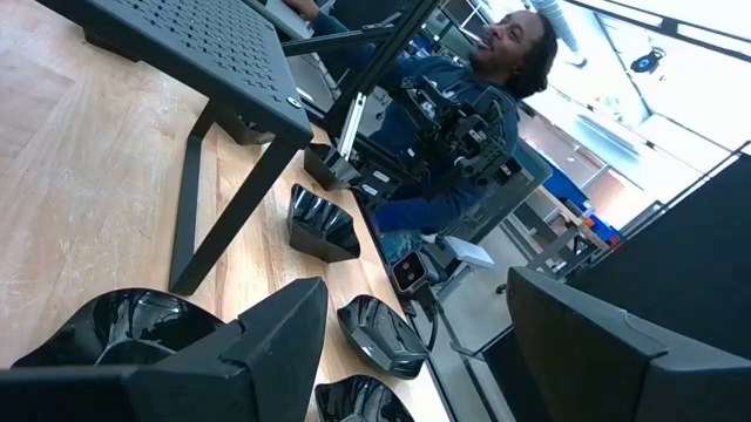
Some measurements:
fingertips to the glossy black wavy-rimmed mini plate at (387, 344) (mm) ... 263
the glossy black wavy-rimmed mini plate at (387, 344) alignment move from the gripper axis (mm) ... 2 to the left, 178 down
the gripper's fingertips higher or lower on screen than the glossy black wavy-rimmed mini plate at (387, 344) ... higher
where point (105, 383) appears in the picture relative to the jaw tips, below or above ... below
